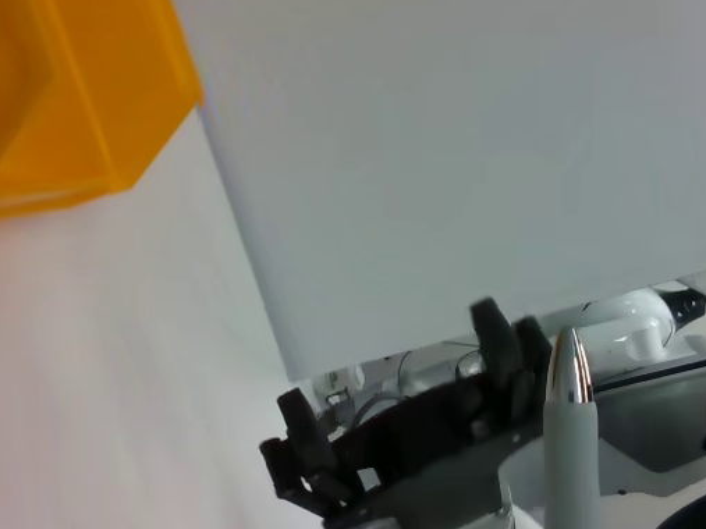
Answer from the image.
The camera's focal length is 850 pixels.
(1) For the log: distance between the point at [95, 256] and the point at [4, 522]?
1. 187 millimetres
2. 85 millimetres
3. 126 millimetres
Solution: 1
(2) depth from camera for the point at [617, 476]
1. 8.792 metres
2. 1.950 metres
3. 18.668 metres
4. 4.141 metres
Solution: 2
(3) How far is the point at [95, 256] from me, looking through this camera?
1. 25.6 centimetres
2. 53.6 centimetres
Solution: 2
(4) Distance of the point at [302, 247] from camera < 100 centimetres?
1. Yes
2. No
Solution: 1
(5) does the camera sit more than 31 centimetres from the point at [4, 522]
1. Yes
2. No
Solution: 1
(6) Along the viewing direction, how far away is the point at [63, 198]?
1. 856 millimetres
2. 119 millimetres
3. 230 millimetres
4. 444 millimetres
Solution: 4
